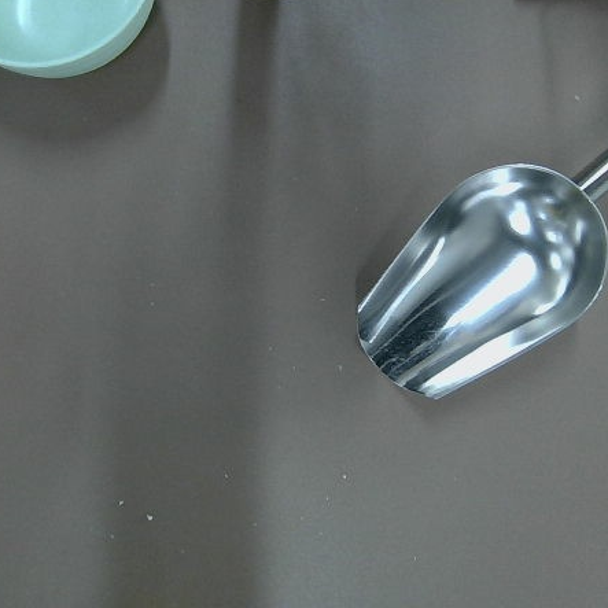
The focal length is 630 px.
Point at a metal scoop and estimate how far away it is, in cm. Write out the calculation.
Pixel: (504, 265)
Opposite edges: (512, 165), (594, 298)
Apparent span = sqrt((594 - 512)**2 + (298 - 165)**2) = 156 px
Real span ~ 8.5 cm
Distance = focal length * real span / apparent span = 630 * 8.5 / 156 = 34.3 cm
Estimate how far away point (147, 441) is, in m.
0.381
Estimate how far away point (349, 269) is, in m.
0.389
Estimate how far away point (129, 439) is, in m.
0.381
